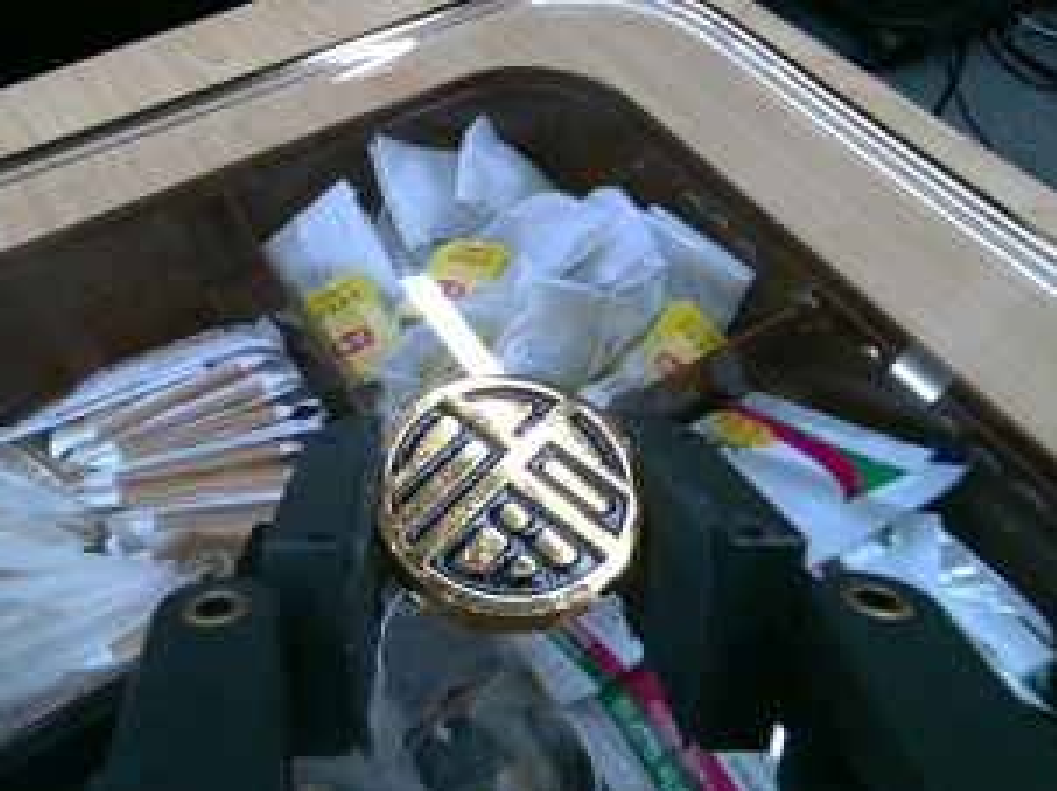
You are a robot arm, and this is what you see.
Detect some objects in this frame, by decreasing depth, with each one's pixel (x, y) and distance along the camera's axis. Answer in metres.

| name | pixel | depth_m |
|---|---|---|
| white tea bag | [495, 176] | 0.257 |
| white tea bag | [418, 183] | 0.248 |
| white tea bag | [334, 236] | 0.240 |
| white tea bag | [698, 271] | 0.229 |
| white tea bag | [544, 232] | 0.228 |
| white tea bag | [628, 257] | 0.224 |
| white tea bag | [565, 330] | 0.215 |
| white tea bag | [421, 358] | 0.206 |
| brown paper stick packet | [260, 453] | 0.198 |
| brown paper stick packet | [260, 477] | 0.193 |

